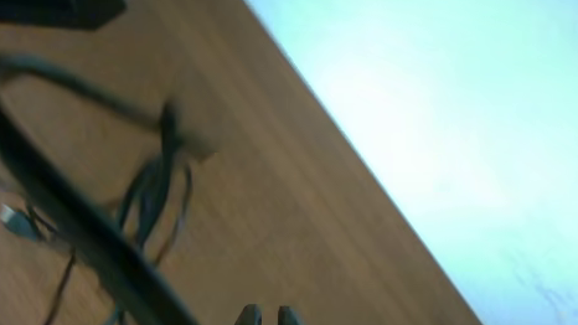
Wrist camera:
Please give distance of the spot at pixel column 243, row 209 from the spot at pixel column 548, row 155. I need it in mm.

It comes to 368 millimeters.

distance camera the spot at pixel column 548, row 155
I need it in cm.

Roughly 45.8 centimeters from the viewpoint.

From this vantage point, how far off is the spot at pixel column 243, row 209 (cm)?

54.5 centimeters, roughly.

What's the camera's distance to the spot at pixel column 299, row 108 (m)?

Maybe 0.652 meters.

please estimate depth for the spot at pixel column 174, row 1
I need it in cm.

61.9 centimeters, roughly.

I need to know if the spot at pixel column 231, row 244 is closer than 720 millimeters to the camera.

yes

